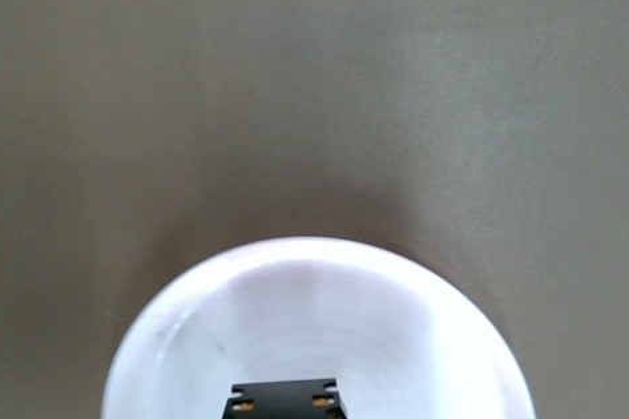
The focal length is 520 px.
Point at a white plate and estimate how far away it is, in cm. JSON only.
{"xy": [291, 306], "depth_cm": 21.9}
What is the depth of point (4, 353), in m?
0.244
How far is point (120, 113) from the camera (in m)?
0.217
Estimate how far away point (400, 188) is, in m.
0.211
